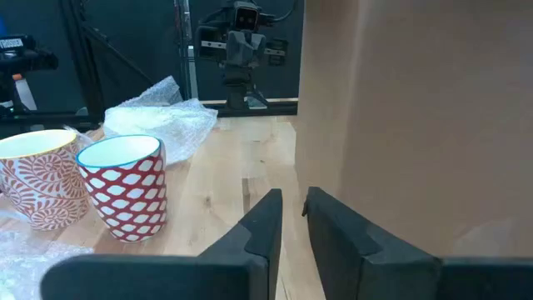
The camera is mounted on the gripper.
Question: Which way do you shift the gripper sideways to widen the gap between it and the mug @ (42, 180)?
Answer: Right

Question: Given the bubble wrap @ (163, 117), is the mug left or right of it in the image?
Answer: Left

Question: Is a 0.07 meters forward movement of the gripper going to undershoot the mug with the fingertips?
Answer: Yes

Question: does moving the mug to the bubble wrap @ (163, 117) mean bringing it closer to the camera or farther from the camera?
Answer: Farther

Question: Direction in the image for moving the bubble wrap @ (163, 117) to the mug? Answer up or down.
Answer: Down

